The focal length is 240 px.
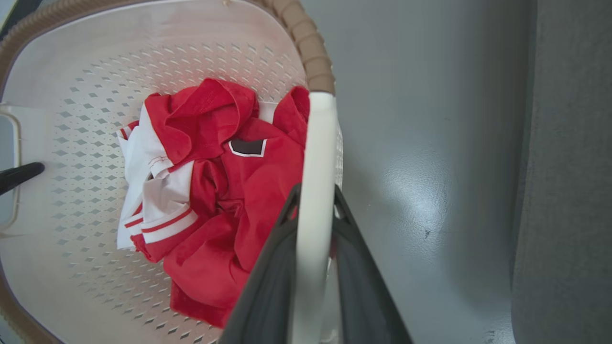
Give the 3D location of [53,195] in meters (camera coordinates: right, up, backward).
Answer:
(-0.235, -0.023, -0.206)

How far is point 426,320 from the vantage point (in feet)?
0.67

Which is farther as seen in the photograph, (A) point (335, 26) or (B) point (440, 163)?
(A) point (335, 26)

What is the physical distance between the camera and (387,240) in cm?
21.8

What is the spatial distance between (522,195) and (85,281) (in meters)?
0.38

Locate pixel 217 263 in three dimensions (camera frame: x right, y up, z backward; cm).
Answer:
(-6.0, -6.4, -15.9)

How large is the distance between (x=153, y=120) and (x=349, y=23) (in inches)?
8.11

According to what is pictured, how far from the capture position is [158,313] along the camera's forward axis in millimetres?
193

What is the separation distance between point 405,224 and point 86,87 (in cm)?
31.3

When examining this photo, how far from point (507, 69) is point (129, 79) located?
1.071 feet

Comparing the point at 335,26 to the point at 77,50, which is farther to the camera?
the point at 335,26

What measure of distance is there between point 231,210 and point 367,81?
0.567 ft

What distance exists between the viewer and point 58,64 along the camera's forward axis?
176 millimetres

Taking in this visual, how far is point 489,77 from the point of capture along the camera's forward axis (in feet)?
0.62

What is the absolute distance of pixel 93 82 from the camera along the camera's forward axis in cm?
20.1

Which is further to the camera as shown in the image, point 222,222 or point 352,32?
point 352,32

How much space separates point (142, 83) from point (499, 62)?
313mm

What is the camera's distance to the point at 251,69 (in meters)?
0.17

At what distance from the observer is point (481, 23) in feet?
0.62

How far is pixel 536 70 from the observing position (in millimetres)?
173

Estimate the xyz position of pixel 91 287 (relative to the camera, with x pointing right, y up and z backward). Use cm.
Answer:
(-19.3, -10.5, -20.0)
